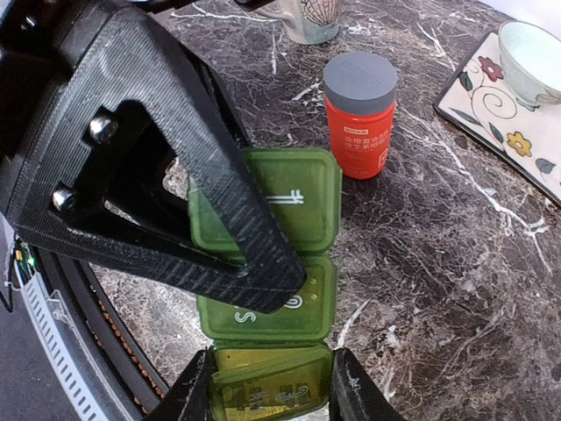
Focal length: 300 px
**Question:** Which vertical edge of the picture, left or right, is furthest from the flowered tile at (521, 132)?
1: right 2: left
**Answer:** 2

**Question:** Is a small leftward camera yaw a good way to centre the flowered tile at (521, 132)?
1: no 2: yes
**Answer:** 1

